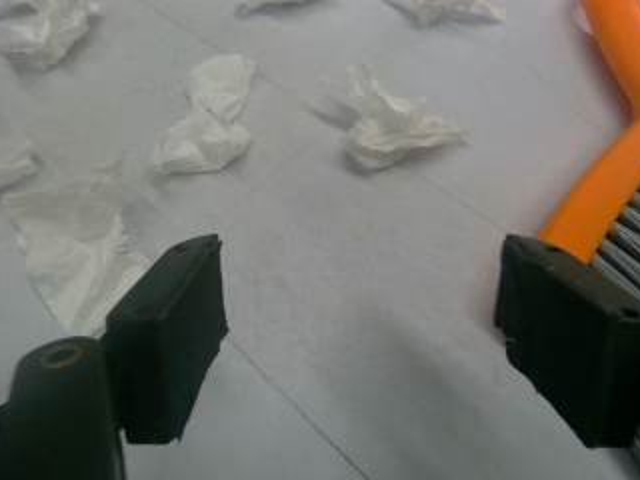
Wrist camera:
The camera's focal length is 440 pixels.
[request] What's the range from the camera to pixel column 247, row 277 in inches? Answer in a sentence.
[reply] The distance from the camera to pixel column 247, row 277 comes out to 5.8 inches.
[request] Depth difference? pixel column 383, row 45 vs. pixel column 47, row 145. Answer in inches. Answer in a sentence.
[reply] The depth offset of pixel column 383, row 45 relative to pixel column 47, row 145 is 1.2 inches.
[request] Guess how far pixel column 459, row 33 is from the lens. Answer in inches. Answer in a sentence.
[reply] Measured from the camera, pixel column 459, row 33 is 8.4 inches away.
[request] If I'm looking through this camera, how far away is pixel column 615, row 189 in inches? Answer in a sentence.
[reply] Measured from the camera, pixel column 615, row 189 is 5.9 inches away.
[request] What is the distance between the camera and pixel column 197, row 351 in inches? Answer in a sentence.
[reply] The estimated depth of pixel column 197, row 351 from the camera is 3.2 inches.
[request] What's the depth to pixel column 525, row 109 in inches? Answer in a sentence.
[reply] Pixel column 525, row 109 appears at a camera distance of 7.3 inches.
